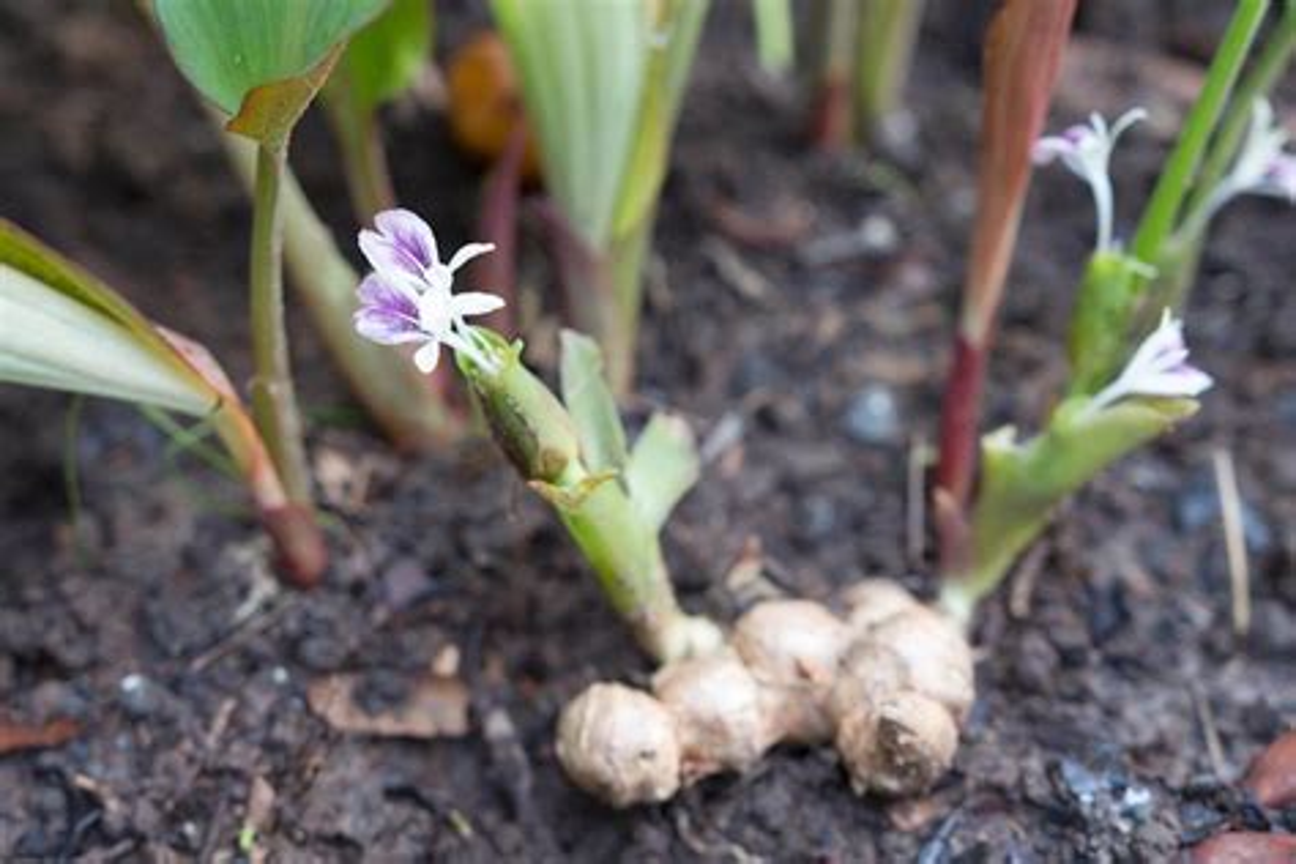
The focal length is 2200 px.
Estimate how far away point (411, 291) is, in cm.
33.8
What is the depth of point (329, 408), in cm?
45.9
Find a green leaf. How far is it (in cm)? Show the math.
Pixel: (1051, 474)
Opposite edges: (952, 583), (1193, 400)
Span in the image = sqrt((1193 - 952)**2 + (583 - 400)**2) = 303 px
Actual span ~ 5.4 cm
Distance = focal length * actual span / span in the image = 2200 * 5.4 / 303 = 39.2 cm
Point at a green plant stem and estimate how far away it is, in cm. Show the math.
Pixel: (272, 332)
Opposite edges: (261, 146), (293, 501)
Span in the image = sqrt((293 - 261)**2 + (501 - 146)**2) = 356 px
Actual span ~ 6.2 cm
Distance = focal length * actual span / span in the image = 2200 * 6.2 / 356 = 38.3 cm
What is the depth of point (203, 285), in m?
0.498
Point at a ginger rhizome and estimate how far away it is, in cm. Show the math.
Pixel: (783, 701)
Opposite edges: (559, 745), (969, 663)
Span in the image = sqrt((969 - 559)**2 + (745 - 663)**2) = 418 px
Actual span ~ 7.2 cm
Distance = focal length * actual span / span in the image = 2200 * 7.2 / 418 = 37.9 cm
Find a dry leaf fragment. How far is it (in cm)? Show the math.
Pixel: (397, 720)
Opposite edges: (310, 704), (466, 712)
Span in the image = sqrt((466 - 310)**2 + (712 - 704)**2) = 156 px
Actual span ~ 2.9 cm
Distance = focal length * actual span / span in the image = 2200 * 2.9 / 156 = 40.9 cm
